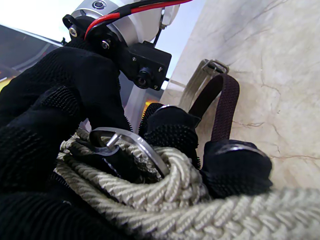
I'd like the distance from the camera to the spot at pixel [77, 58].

The spot at pixel [77, 58] sits about 127 mm away.

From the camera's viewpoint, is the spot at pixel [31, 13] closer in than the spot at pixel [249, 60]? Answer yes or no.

No.

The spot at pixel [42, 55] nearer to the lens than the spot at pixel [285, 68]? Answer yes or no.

No.

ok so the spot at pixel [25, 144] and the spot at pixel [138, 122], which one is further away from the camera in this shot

That's the spot at pixel [138, 122].

